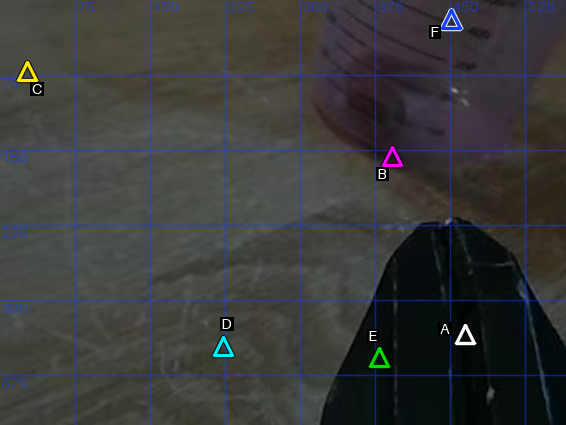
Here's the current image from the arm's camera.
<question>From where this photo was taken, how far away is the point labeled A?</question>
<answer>7.9 cm, roughly.</answer>
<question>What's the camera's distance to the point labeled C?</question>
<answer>Somewhere near 26.8 cm.</answer>
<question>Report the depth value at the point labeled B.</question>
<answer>Approximately 28.3 cm.</answer>
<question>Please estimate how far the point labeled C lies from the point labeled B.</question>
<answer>Roughly 13.3 cm in a straight line.</answer>
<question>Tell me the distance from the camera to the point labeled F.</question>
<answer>About 24.0 cm.</answer>
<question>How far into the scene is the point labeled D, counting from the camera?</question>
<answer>About 19.2 cm.</answer>
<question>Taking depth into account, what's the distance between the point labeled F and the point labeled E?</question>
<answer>18.4 cm</answer>
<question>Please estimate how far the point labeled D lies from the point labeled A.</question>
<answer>12.0 cm or so.</answer>
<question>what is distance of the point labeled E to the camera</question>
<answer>The point labeled E sits about 8.0 cm away.</answer>
